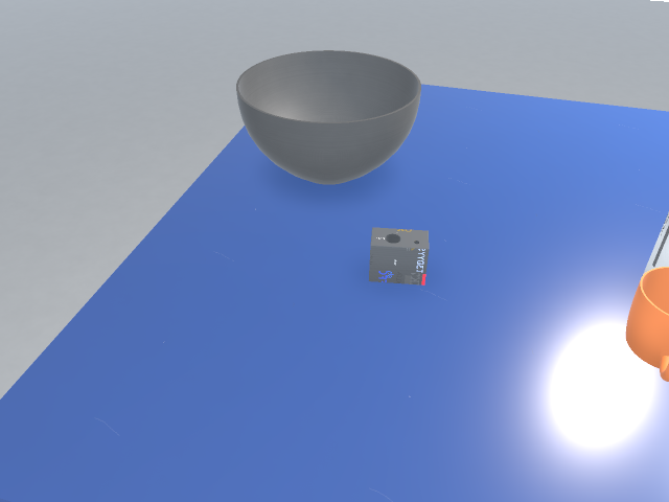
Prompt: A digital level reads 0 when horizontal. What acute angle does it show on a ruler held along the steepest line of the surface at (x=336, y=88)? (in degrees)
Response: 69

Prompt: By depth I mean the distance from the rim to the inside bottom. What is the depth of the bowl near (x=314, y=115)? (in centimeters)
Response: 12.1

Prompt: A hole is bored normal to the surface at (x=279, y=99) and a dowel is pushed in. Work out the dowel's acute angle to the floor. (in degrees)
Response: 25

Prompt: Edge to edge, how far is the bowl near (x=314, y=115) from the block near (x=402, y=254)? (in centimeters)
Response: 10.8

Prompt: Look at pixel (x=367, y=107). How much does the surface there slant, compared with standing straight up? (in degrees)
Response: 31

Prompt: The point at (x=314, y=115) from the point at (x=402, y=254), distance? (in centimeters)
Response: 34.6

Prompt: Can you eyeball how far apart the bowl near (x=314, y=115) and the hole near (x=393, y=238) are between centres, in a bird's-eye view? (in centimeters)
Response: 24.1

